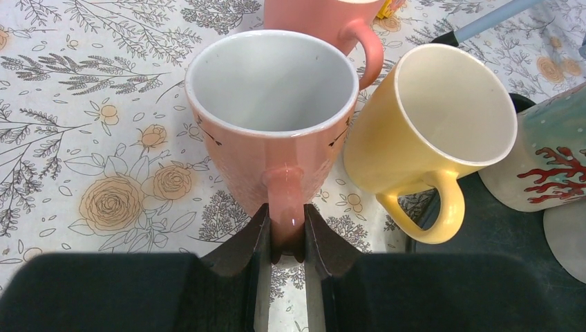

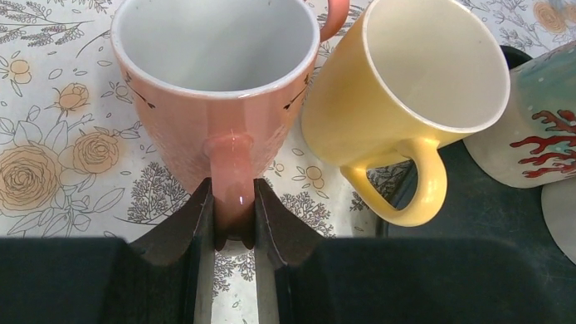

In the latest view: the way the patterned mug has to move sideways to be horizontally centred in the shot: left.
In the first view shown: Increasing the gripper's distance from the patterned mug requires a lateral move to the left.
